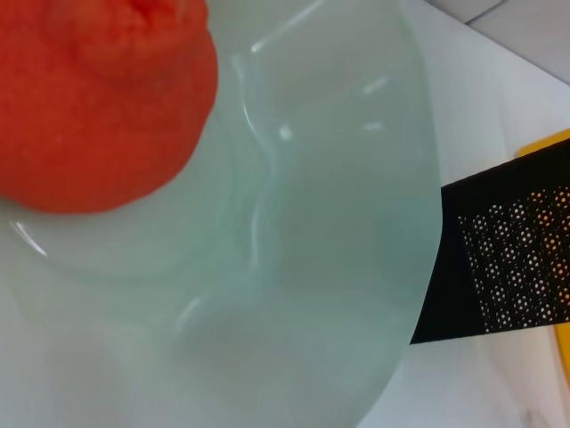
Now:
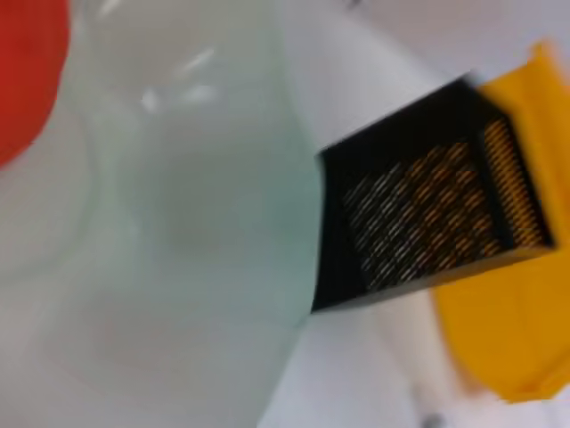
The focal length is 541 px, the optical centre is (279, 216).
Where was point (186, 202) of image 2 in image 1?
[294, 246]
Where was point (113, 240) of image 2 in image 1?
[230, 284]
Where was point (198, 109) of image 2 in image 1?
[308, 154]
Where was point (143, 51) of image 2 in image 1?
[261, 104]
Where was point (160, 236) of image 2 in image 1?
[271, 279]
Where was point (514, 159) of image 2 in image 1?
out of view
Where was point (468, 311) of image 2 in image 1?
out of view
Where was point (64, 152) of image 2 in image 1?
[192, 207]
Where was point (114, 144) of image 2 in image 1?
[233, 195]
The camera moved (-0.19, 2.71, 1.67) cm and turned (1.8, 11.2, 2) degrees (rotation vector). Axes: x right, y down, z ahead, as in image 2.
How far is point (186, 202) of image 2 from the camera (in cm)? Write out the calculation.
In image 1: (294, 246)
Lens distortion: small
Without the rotation = (294, 246) rotated by (-1.8, -11.2, -2) degrees = (189, 265)
Parallax in y = 265 - 202 = 63 px
Pixels from centre = 265 - 216 = 49 px
Depth = (focal length × move down - pixels from centre × move ahead) / parallax = (541 × 2.71 - 49 × 1.67) / 63 = (1466.11 - 81.83) / 63 = 1384.28 / 63 = 22.0 cm
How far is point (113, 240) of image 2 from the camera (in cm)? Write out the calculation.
In image 1: (230, 284)
Lens distortion: small
Without the rotation = (230, 284) rotated by (-1.8, -11.2, -2) degrees = (122, 308)
Parallax in y = 308 - 240 = 68 px
Pixels from centre = 308 - 216 = 92 px
Depth = (focal length × move down - pixels from centre × move ahead) / parallax = (541 × 2.71 - 92 × 1.67) / 68 = (1466.11 - 153.64) / 68 = 1312.47 / 68 = 19.3 cm
